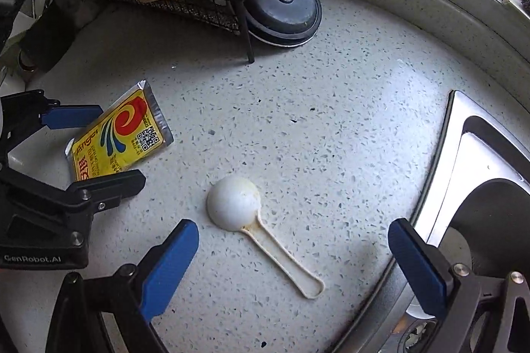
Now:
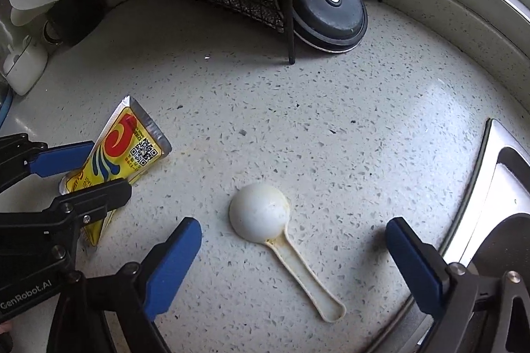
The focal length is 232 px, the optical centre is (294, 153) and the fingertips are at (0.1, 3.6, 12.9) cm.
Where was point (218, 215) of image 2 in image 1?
[198, 210]
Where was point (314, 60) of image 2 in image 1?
[272, 56]
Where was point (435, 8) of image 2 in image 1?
out of view
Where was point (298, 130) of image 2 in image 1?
[261, 124]
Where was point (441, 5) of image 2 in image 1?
out of view
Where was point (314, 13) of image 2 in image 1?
[267, 13]
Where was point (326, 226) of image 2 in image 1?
[296, 208]
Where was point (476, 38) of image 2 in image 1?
[433, 14]
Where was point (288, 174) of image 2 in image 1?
[256, 165]
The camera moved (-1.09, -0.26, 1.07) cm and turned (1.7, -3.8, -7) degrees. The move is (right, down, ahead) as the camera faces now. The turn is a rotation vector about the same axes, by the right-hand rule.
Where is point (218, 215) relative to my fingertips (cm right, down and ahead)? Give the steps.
Match in image 1: (198, 210)
Lens distortion: too large to triangulate
Estimated depth: about 11.4 cm
Right of the camera: about -4.0 cm
Down from the camera: about 3.2 cm
From the fingertips = (right, down, depth) - fingertips = (-4.0, 3.2, 11.4) - (0.1, 3.6, 12.9) = (-4.1, -0.4, -1.5) cm
Between the fingers? maybe
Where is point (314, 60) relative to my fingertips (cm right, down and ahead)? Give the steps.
Match in image 1: (272, 56)
Lens distortion: too large to triangulate
Estimated depth: about 15.7 cm
Right of the camera: about 1.4 cm
Down from the camera: about -6.7 cm
From the fingertips = (right, down, depth) - fingertips = (1.4, -6.7, 15.7) - (0.1, 3.6, 12.9) = (1.3, -10.3, 2.8) cm
Between the fingers? no
